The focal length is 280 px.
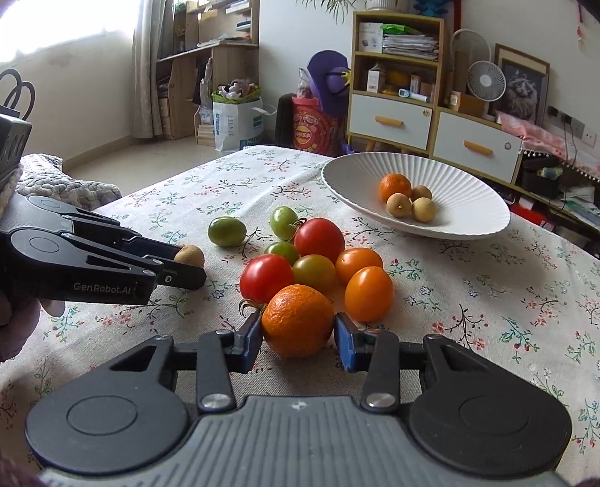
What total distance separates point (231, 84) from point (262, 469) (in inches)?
66.47

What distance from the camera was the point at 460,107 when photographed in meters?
0.81

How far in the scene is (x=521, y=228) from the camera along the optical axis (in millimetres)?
277

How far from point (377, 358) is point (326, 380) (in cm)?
7.3

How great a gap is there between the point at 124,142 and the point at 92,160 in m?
0.31

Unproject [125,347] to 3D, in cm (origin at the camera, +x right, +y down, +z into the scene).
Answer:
(-11.1, 6.0, 14.7)

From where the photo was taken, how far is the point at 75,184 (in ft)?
0.96

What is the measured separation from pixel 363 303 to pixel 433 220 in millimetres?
160

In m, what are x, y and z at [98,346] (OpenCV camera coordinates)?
(-0.133, 0.061, 0.143)

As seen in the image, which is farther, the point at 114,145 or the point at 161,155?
the point at 114,145

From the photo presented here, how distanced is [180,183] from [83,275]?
29.0 cm

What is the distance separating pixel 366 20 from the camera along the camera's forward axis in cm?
83.1

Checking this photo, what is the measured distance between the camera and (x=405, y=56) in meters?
0.82

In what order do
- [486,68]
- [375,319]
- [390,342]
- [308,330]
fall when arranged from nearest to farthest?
[390,342]
[308,330]
[375,319]
[486,68]

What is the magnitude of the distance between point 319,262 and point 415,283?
77mm

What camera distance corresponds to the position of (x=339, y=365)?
0.481 feet

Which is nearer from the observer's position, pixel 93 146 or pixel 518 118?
pixel 518 118

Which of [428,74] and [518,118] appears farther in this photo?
[428,74]

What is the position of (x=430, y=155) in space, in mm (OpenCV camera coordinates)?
(535, -399, 984)

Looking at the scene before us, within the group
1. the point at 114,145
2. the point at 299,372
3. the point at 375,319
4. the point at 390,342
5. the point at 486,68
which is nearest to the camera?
the point at 390,342

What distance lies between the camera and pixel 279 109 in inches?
48.15

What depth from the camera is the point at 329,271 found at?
185mm

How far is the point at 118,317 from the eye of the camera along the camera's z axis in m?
0.17
